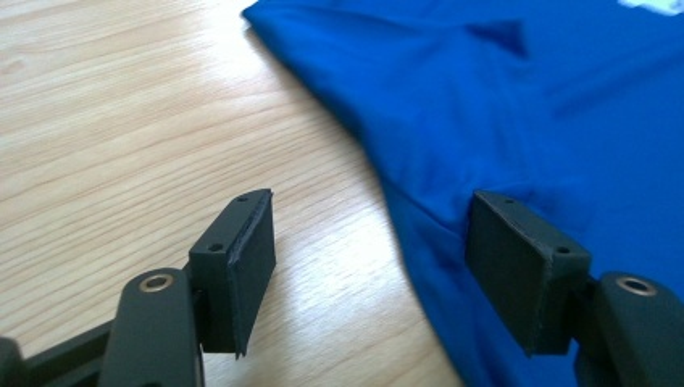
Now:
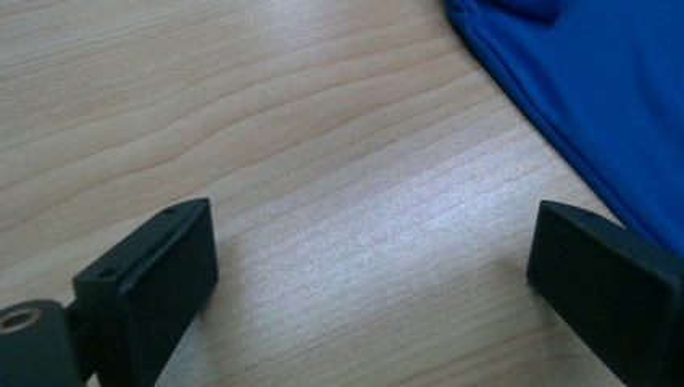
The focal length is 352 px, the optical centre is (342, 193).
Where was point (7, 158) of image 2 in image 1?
out of view
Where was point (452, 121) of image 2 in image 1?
out of view
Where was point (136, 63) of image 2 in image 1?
out of view
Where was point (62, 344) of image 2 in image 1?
on the gripper
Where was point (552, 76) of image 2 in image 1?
out of view
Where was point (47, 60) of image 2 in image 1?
out of view
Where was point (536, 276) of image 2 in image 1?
on the gripper
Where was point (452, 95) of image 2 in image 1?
out of view
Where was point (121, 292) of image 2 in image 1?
on the gripper
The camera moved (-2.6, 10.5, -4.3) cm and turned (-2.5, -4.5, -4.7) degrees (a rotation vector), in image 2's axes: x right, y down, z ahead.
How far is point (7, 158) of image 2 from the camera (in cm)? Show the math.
Match in image 1: out of view, so can't triangulate
Estimated depth ≈ 11.8 cm
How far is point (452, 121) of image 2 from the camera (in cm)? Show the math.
Match in image 1: out of view, so can't triangulate
Estimated depth ≈ 12.5 cm
